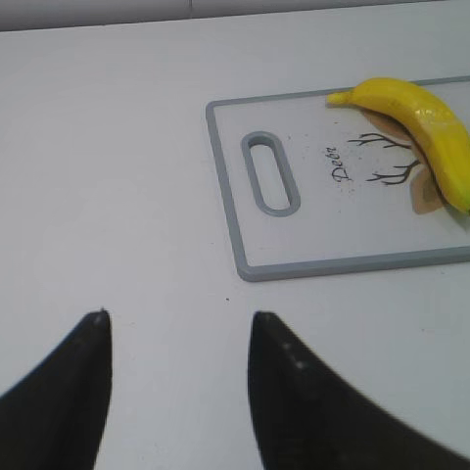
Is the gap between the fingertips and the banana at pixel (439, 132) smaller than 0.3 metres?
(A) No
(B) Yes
(A) No
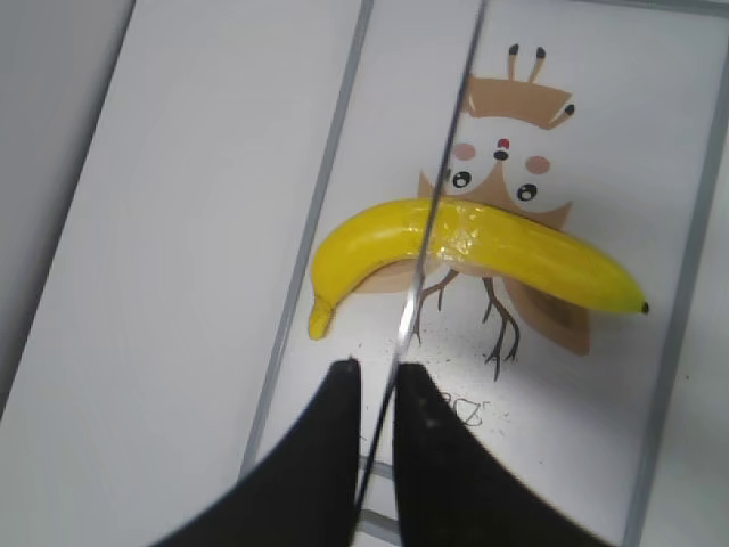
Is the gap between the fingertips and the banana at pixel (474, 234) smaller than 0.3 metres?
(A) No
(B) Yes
(B) Yes
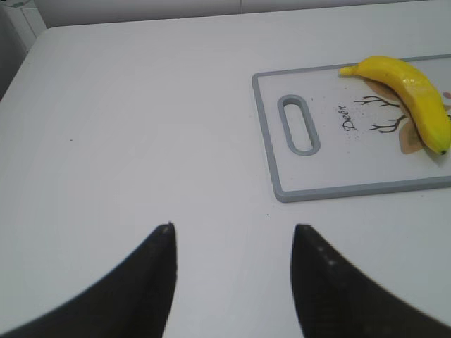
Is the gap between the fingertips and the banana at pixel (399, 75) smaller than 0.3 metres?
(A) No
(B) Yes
(A) No
